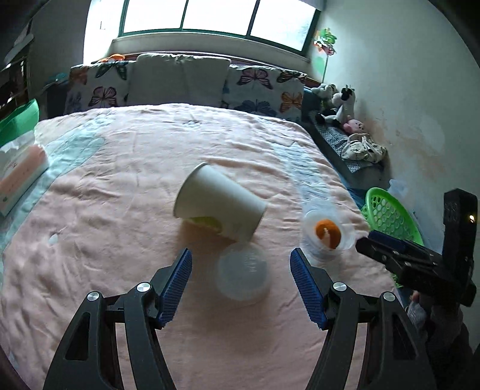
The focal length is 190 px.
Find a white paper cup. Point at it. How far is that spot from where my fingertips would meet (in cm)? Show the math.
Where the fingertips would meet: pixel (239, 252), depth ≈ 13.1 cm
White paper cup: pixel (210, 199), depth ≈ 17.6 cm
Forward = object depth − fingertip depth = 17.6 − 13.1 = 4.5 cm
Right of the fingertips ≈ -2.7 cm
Down from the fingertips ≈ -3.9 cm
Total distance = √(forward² + right² + down²) = √(4.5² + (-2.7)² + (-3.9)²) = 6.5 cm
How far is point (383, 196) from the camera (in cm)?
38.2
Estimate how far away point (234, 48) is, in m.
1.32
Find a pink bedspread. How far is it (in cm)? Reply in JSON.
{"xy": [109, 210], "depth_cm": 19.8}
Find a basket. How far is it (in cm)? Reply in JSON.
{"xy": [384, 213], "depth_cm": 40.9}
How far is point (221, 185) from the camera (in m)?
0.18
